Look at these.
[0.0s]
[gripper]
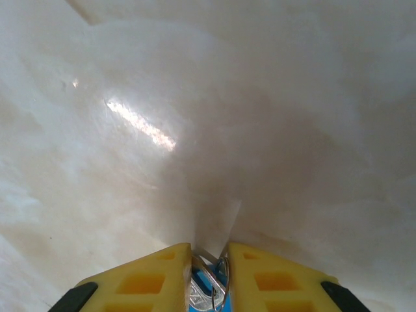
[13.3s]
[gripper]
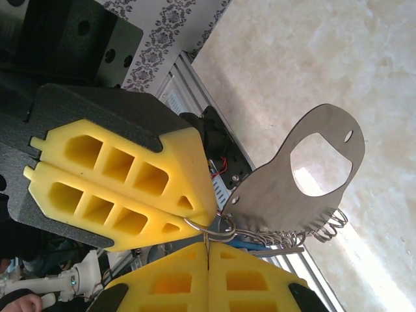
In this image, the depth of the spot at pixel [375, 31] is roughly 14 inches.
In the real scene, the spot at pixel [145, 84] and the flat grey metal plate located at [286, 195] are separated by 27 inches, point to point.
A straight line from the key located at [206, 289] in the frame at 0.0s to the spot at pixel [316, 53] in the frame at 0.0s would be 3 inches long.
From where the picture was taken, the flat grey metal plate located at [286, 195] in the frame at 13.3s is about 5 inches away.
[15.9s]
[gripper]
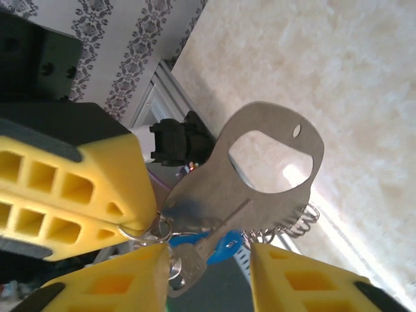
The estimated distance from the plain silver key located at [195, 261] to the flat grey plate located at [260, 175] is 15 inches.
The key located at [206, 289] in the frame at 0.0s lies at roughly 4 inches from the camera.
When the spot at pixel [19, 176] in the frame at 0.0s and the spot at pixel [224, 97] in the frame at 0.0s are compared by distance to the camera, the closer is the spot at pixel [224, 97] in the frame at 0.0s.
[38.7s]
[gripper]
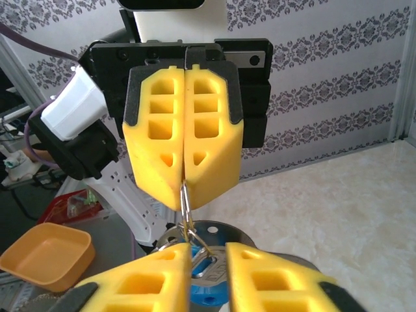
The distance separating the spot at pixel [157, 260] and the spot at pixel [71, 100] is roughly 13 inches.
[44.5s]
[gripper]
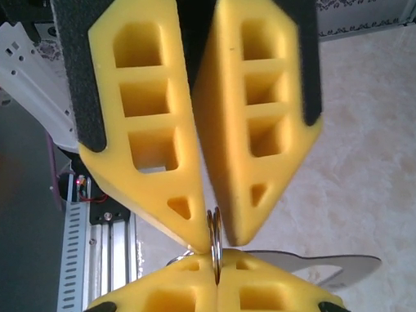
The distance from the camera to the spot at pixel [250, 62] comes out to 3 inches.
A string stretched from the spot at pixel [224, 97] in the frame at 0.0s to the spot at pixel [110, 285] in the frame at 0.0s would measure 2 inches.
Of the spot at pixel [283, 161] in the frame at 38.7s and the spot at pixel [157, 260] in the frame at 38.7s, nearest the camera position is the spot at pixel [157, 260] in the frame at 38.7s.
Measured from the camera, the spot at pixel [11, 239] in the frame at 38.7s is 88 inches away.
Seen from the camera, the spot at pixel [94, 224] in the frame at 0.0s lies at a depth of 4 inches.
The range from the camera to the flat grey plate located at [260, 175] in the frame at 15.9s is 19 inches.
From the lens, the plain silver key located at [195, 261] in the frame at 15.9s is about 5 inches away.
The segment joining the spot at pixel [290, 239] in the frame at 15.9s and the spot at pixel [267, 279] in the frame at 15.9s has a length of 16 inches.
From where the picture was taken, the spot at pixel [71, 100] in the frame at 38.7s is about 13 inches away.
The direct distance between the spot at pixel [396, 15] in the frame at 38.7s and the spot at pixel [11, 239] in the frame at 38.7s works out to 116 inches.
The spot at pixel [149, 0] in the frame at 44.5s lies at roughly 3 inches from the camera.
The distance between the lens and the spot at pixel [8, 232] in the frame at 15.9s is 4 inches.
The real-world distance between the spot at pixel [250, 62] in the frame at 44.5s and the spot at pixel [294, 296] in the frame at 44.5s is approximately 2 inches.
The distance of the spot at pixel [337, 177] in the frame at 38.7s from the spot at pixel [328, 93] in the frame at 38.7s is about 10 inches.
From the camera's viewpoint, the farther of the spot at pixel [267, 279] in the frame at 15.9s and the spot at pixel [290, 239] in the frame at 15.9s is the spot at pixel [290, 239] in the frame at 15.9s.
